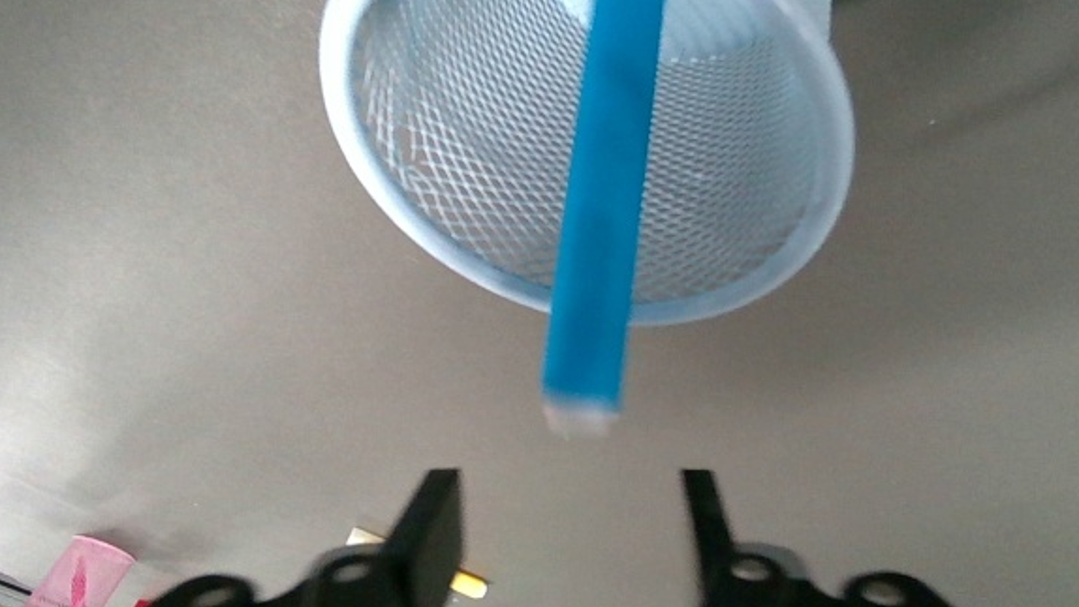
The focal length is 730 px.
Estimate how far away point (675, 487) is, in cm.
42.9
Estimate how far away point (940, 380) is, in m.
0.30
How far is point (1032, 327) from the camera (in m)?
0.27
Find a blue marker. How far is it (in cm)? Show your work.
Pixel: (602, 211)
Edges: (569, 185), (642, 193)
Span in pixels = √((642 − 569)² + (193 − 185)²) = 73 px
Physical span ≈ 1.4 cm
Depth = focal length × physical span ÷ span in pixels = 730 × 1.4 ÷ 73 = 14.0 cm
